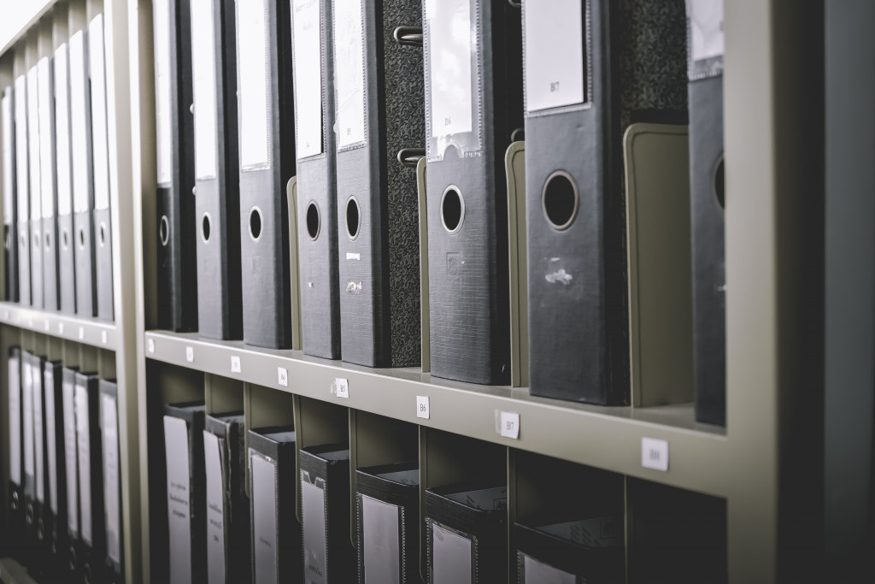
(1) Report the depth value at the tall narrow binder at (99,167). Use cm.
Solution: 118.9
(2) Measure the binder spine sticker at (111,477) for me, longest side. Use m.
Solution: 0.176
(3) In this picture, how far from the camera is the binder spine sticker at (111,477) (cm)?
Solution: 120.1
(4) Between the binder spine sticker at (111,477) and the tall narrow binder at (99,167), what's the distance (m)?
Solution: 0.321
